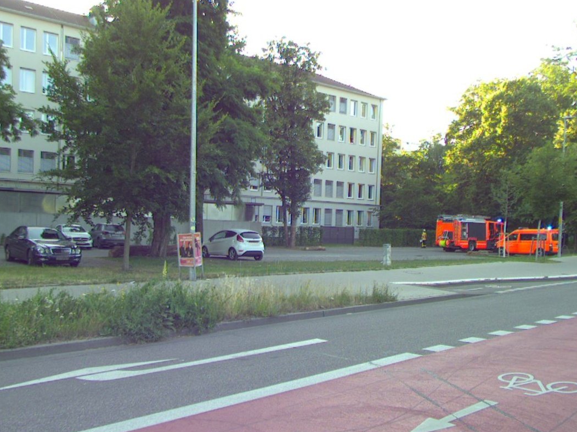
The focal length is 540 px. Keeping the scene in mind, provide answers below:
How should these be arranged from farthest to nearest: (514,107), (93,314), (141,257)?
(514,107) > (141,257) > (93,314)

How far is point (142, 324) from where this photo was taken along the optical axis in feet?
25.5

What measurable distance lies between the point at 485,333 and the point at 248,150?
18444 mm

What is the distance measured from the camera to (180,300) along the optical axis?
8.82 meters

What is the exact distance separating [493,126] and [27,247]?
54.6 m

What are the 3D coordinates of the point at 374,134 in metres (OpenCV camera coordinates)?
(10.47, -9.66, 69.91)

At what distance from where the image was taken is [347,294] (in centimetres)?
1183

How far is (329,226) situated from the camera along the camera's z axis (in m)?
52.1

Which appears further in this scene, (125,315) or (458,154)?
(458,154)

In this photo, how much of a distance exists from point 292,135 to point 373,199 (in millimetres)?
29204

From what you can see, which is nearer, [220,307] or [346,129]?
[220,307]

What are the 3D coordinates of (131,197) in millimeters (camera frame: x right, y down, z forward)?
(-4697, -521, 15861)

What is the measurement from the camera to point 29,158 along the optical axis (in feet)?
141

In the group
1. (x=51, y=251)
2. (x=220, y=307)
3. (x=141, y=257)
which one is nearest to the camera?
(x=220, y=307)

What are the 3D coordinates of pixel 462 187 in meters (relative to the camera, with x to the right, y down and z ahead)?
(22.05, -3.46, 72.89)

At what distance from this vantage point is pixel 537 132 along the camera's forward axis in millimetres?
62149

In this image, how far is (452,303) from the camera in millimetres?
12930

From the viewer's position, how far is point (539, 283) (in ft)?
61.7

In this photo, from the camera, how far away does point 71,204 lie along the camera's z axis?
17.3 meters

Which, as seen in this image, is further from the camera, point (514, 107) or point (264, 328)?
point (514, 107)

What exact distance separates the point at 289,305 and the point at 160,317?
2.99 m

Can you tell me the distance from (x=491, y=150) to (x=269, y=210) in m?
26.4

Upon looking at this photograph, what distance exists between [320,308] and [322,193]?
53.2m
